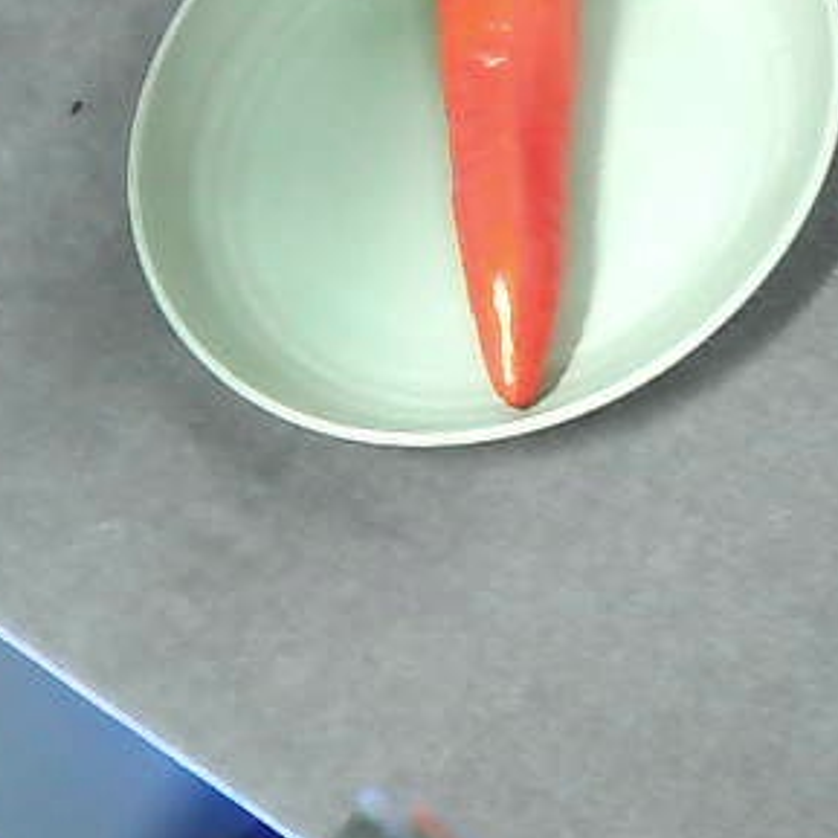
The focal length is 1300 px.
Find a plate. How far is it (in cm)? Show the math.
Location: (288, 140)
Edges: (129, 171), (824, 171)
Apparent size = 824 - 129 = 695 px
Real size ≈ 20.0 cm
Distance = focal length * real size / apparent size = 1300 * 20.0 / 695 = 37.4 cm
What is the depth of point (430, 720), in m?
0.339
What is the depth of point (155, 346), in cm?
39.5
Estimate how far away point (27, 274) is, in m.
0.416
